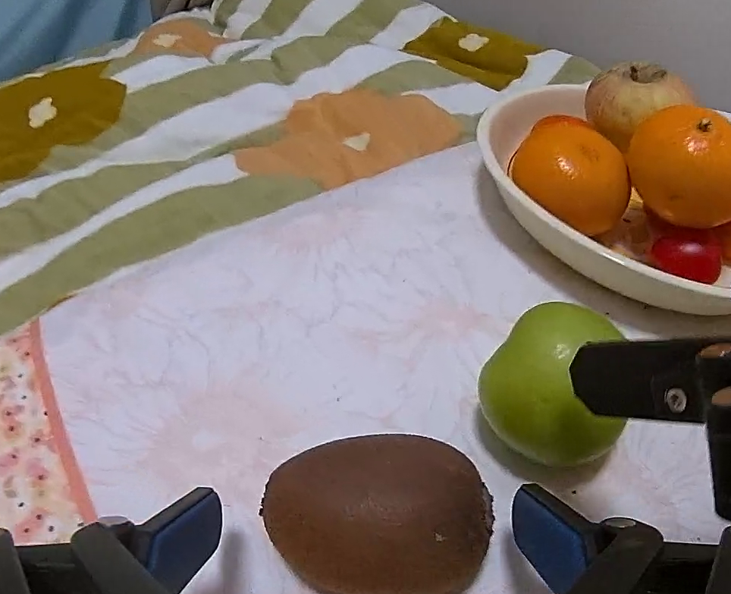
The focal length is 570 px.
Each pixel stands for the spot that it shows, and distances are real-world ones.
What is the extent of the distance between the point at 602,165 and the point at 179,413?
0.21m

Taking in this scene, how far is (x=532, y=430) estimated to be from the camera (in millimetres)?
161

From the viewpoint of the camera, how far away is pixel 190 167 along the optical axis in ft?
2.07

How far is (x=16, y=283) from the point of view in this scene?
52.2cm

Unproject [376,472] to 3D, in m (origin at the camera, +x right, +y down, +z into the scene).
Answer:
(0.003, 0.047, 0.146)

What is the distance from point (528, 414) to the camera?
0.527ft

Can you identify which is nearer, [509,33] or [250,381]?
[250,381]

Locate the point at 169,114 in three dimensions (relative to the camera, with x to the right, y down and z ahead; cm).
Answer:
(-25.4, -24.5, 68.5)

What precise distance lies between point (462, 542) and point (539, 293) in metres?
0.13

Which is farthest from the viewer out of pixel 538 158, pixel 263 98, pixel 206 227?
pixel 263 98

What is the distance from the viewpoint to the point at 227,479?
0.591 feet

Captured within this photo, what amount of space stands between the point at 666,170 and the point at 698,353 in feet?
0.50

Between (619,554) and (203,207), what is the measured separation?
0.55 m

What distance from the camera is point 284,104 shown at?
2.383ft

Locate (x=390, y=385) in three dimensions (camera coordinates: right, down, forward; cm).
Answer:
(0.9, 3.3, 20.9)

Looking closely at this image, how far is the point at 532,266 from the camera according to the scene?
0.838 feet

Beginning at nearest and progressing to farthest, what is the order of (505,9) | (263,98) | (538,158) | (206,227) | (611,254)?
(611,254) → (538,158) → (206,227) → (263,98) → (505,9)

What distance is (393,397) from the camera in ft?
0.67

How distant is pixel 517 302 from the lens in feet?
0.78

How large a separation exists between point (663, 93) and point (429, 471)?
252 mm

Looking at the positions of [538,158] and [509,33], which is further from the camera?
[509,33]

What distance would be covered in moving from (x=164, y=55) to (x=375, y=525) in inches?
31.71

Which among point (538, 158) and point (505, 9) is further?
point (505, 9)
